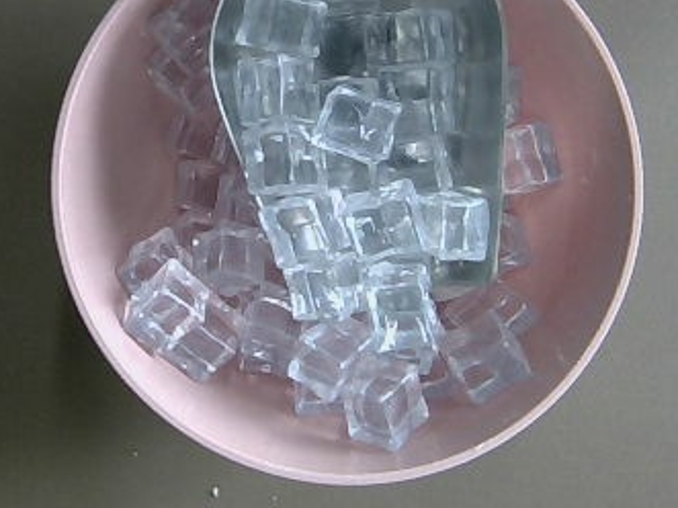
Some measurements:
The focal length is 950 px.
From where the camera is, is the point at (197, 480) the more distant one compared to the point at (480, 85)? yes
Distance of the point at (322, 150) from the lens? about 12.8 inches
Give the depth of the point at (295, 332) relative to the camera. about 13.8 inches
What is the distance between the camera and the point at (318, 216)? about 12.9 inches
Can you tell how far the point at (549, 181) is from the camera? about 14.7 inches
Say the depth of the point at (244, 164). about 12.8 inches
What's the as-the-crow-flies distance from the point at (197, 480) to the point at (318, 216)? about 5.8 inches
